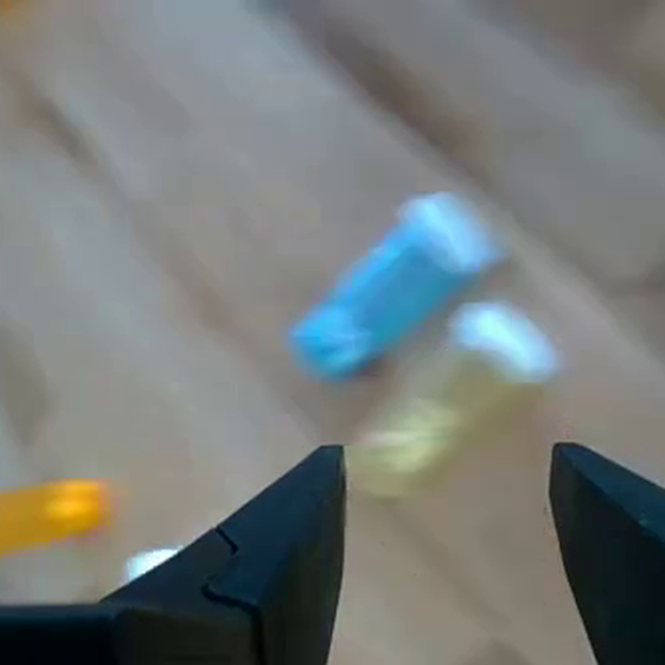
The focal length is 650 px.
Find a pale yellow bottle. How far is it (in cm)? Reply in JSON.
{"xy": [496, 361], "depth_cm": 18.0}
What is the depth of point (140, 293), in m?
0.261
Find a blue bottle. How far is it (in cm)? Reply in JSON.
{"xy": [435, 251], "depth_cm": 18.8}
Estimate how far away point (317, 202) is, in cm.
22.7
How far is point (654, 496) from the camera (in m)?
0.084
